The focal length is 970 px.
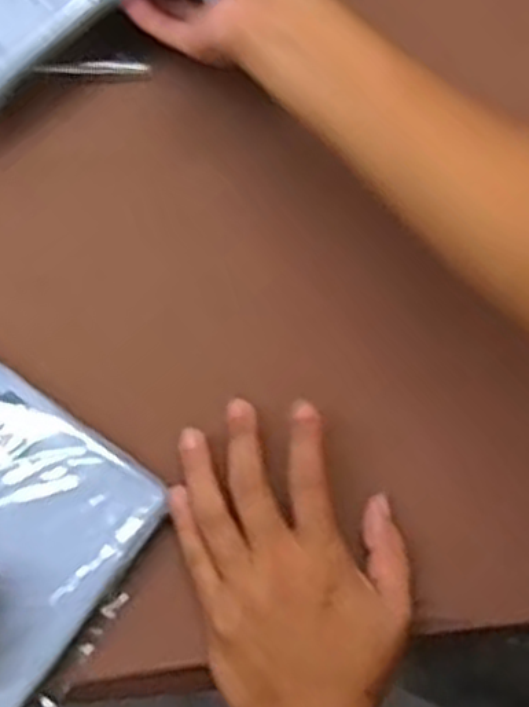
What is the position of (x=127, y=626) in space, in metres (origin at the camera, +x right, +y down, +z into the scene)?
(-0.065, 0.127, 0.471)

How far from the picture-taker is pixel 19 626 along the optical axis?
1.446 feet

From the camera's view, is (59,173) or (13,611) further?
(59,173)

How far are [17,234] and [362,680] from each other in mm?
273

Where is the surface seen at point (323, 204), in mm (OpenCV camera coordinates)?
(31, -79, 508)

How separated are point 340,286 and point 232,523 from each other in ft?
0.439

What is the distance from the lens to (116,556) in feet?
1.487

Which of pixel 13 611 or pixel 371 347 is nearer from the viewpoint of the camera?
pixel 13 611

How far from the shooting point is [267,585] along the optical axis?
447mm

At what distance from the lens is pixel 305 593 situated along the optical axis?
1.465ft

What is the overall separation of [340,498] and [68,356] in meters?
0.152

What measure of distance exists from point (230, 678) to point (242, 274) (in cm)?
19.2

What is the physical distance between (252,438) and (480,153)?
170 millimetres

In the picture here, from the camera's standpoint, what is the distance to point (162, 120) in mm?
517

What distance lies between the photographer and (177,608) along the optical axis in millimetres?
472

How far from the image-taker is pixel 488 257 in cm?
40.0

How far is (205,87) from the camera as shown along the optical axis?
52.2 cm

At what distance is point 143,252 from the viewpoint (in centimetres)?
50.2

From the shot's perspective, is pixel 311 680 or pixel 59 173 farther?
pixel 59 173

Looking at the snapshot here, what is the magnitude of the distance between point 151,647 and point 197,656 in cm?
2.2

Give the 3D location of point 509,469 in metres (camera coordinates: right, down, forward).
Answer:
(0.120, 0.056, 0.489)
